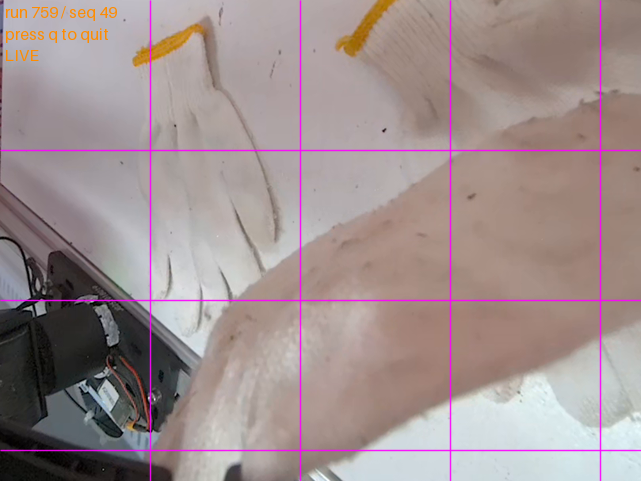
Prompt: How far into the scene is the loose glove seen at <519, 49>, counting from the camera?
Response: About 23.8 centimeters from the camera.

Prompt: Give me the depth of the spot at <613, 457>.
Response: 25.4 centimeters from the camera.

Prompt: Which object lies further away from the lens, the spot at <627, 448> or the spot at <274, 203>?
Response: Probably the spot at <274, 203>.

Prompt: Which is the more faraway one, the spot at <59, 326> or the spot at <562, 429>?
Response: the spot at <59, 326>

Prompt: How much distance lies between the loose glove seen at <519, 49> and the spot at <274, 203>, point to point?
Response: It's about 16.3 centimeters.

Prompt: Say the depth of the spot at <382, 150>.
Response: 28.6 centimeters from the camera.

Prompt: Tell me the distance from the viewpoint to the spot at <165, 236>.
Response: 40.2 centimeters from the camera.

